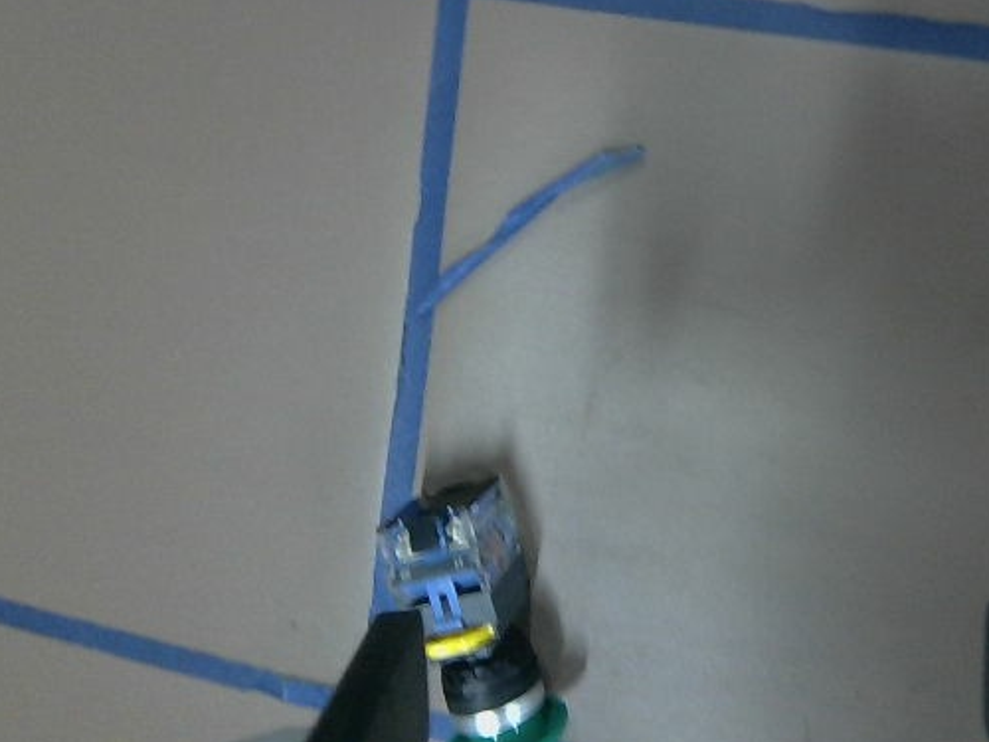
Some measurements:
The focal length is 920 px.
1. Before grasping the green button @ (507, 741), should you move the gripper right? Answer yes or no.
no
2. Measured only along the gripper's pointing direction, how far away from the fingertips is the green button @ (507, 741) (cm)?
9.9
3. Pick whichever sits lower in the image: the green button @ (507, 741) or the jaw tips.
the green button @ (507, 741)
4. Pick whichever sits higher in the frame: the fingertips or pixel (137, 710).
the fingertips
